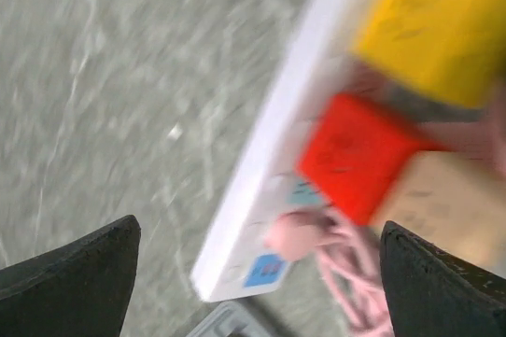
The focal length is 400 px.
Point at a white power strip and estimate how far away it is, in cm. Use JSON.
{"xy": [240, 270], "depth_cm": 30.5}
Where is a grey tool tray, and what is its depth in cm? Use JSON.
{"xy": [231, 320], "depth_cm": 38.6}
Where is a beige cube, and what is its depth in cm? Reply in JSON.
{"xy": [451, 200], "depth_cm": 20.5}
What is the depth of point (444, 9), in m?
0.193
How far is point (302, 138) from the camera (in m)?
0.256
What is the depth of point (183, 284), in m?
0.400
